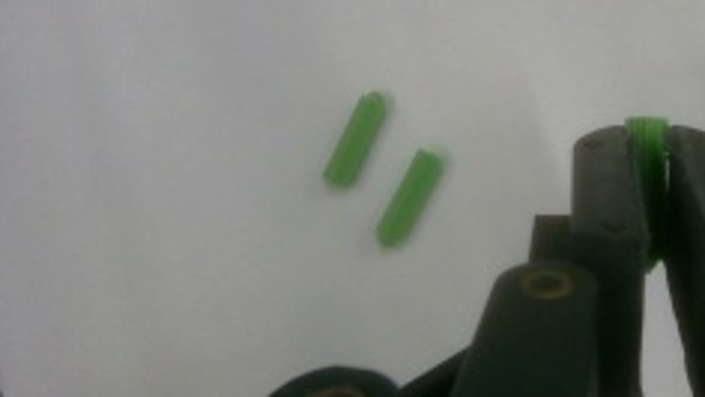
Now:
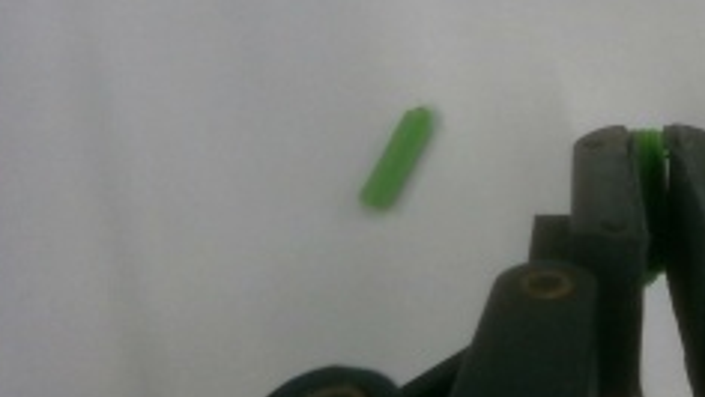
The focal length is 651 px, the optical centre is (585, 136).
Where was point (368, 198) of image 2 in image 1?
[332, 177]
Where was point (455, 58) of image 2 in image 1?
[404, 46]
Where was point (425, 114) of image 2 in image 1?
[379, 98]
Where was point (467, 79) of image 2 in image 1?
[416, 64]
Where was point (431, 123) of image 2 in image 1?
[385, 106]
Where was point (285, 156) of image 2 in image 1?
[256, 145]
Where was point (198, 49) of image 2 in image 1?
[171, 55]
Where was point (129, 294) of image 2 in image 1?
[124, 278]
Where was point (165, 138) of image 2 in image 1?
[146, 137]
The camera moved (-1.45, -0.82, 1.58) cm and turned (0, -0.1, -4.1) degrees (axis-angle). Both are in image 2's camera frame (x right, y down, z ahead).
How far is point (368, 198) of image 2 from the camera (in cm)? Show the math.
Match in image 1: (332, 177)
Lens distortion: small
Corrected for the turn = (332, 177) rotated by (0, 0.1, 4.1) degrees = (331, 159)
Disparity in y = 159 − 198 = -39 px
Pixels from centre = 159 − 136 = 23 px
Depth = (focal length × move down − pixels from centre × move ahead) ÷ disparity = (651 × (-0.82) − 23 × 1.58) ÷ (-39) = (-533.82 − 36.34) ÷ (-39) = -570.16 ÷ (-39) = 14.6 cm
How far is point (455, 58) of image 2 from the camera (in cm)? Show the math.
Match in image 1: (404, 46)
Lens distortion: small
Corrected for the turn = (404, 46) rotated by (0, 0.1, 4.1) degrees = (412, 33)
Disparity in x = 412 − 455 = -43 px
Pixels from centre = 412 − 585 = -173 px
Depth = (focal length × move right − pixels from centre × move ahead) ÷ disparity = (651 × (-1.45) − (-173) × 1.58) ÷ (-43) = (-943.95 − (-273.34)) ÷ (-43) = -670.61 ÷ (-43) = 15.6 cm
